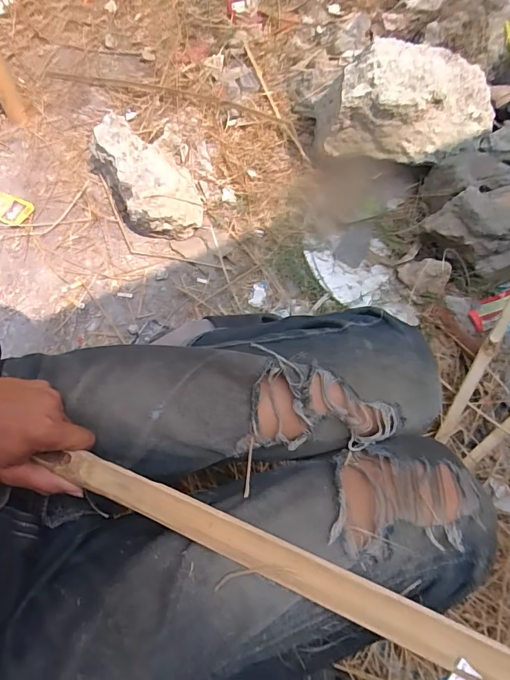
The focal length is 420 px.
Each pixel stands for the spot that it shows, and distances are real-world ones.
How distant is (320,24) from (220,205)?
64.4cm

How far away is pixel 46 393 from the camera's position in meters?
0.351

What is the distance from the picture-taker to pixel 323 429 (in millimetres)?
365

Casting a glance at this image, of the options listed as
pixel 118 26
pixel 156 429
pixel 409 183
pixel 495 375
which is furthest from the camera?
pixel 118 26

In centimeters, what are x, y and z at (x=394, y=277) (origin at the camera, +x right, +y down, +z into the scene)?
(28.6, -13.1, 91.9)

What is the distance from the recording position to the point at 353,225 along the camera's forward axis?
94.4 cm

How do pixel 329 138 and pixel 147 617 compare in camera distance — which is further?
pixel 329 138

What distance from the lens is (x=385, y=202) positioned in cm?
96.8

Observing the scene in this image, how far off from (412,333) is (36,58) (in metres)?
1.145

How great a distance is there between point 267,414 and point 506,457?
2.065ft

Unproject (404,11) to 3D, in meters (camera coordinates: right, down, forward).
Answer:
(0.402, -0.901, 1.208)

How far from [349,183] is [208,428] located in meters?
0.786

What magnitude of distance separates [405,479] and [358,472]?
3.4 cm

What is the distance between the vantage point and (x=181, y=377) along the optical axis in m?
0.369

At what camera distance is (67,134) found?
0.966 metres

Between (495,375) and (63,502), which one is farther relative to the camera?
(495,375)

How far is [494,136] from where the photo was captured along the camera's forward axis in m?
0.933

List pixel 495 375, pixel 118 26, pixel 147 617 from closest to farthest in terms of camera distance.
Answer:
1. pixel 147 617
2. pixel 495 375
3. pixel 118 26

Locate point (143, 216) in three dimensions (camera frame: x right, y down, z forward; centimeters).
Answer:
(-23.4, -25.5, 84.6)

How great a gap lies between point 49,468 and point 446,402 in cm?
71.0

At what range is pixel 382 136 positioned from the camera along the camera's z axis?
88.3cm

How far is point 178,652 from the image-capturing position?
298 millimetres

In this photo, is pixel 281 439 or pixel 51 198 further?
pixel 51 198
